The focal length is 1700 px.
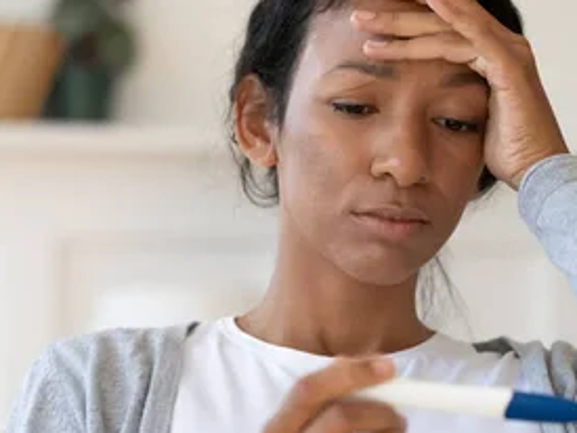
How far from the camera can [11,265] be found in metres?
3.04

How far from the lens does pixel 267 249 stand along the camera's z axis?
3076 millimetres

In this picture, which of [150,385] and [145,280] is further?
[145,280]

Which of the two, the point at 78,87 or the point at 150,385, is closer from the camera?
the point at 150,385

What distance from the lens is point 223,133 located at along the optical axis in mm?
2976

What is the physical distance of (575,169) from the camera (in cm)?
138

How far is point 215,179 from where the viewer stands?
3051 mm

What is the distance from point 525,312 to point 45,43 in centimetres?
99

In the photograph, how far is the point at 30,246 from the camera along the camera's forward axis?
10.0 ft

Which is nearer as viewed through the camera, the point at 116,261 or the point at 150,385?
the point at 150,385

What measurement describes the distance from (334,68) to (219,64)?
5.58 ft

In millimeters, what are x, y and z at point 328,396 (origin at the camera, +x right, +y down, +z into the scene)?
(23, 103, 974)

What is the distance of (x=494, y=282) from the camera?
10.2 feet

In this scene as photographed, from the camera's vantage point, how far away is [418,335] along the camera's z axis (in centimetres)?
152

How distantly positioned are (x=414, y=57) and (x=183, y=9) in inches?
71.0

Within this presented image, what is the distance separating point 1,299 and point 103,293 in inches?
7.1

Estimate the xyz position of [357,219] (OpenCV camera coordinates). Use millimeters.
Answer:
(57, 3, 1402)

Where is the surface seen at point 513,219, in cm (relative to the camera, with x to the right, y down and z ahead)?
(41, 1, 309)

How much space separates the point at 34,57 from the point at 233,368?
169 cm

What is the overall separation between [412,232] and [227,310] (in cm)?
147

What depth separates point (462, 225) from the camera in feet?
10.1
